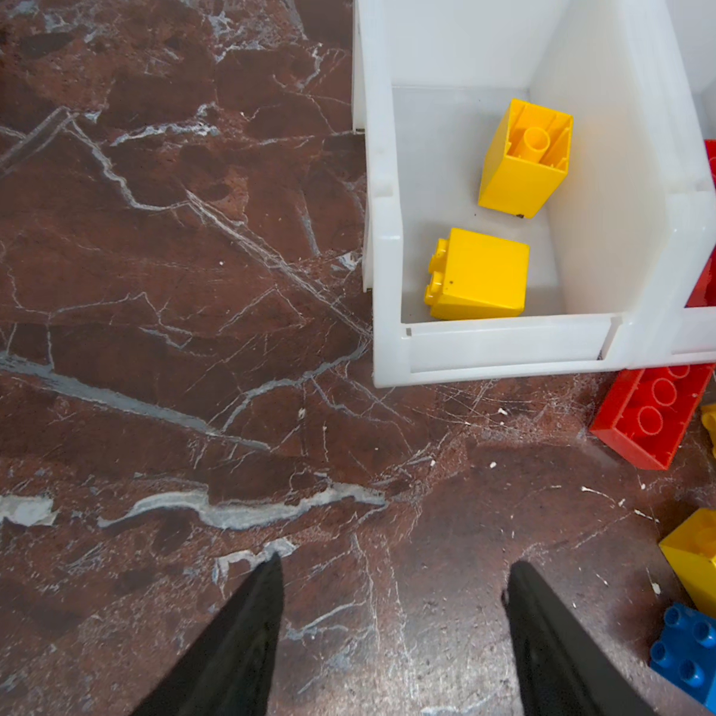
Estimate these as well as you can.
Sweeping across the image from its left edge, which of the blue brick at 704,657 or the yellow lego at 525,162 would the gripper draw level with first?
the yellow lego
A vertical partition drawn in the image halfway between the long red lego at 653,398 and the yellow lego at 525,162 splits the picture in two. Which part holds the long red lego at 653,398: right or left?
right
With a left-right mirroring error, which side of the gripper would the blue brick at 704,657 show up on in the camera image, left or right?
left
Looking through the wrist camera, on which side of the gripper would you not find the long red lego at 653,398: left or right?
left
